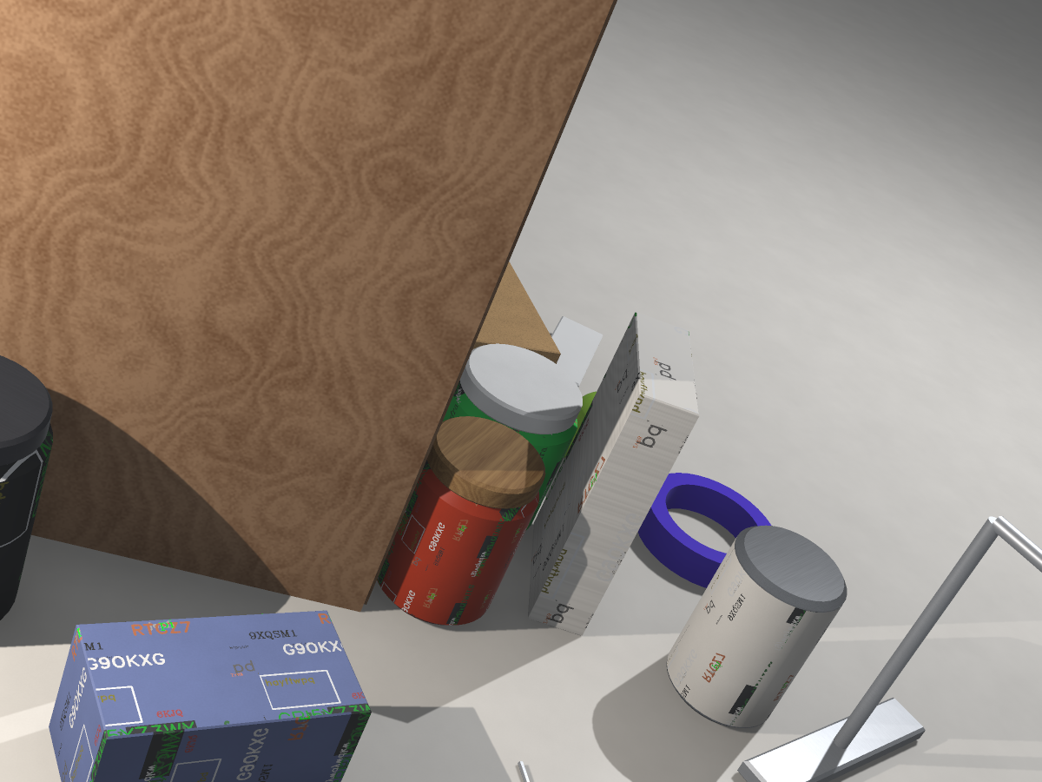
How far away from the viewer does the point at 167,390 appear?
28.34 inches

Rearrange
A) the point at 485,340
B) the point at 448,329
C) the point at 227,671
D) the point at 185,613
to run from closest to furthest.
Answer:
the point at 227,671
the point at 448,329
the point at 185,613
the point at 485,340

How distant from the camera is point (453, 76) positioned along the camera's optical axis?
0.635 m

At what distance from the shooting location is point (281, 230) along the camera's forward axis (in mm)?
673

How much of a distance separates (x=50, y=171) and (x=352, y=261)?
0.489ft

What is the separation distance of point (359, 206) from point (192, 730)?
0.845 feet

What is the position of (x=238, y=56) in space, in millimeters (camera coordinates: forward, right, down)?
(623, -129, -153)

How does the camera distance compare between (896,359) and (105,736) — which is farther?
(896,359)

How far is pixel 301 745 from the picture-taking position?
64.6 centimetres

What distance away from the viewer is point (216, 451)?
74.3 cm

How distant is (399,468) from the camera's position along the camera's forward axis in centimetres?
75.7

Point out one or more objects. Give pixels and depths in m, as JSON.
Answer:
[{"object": "can", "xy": [755, 626], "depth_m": 0.806}]

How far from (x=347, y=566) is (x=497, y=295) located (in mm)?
339

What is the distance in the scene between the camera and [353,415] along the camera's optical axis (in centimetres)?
73.6

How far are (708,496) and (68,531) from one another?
0.476m

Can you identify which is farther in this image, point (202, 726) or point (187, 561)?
point (187, 561)

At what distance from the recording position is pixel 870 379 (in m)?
1.357

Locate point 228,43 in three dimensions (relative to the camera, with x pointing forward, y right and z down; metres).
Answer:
(0.620, -0.133, -0.158)
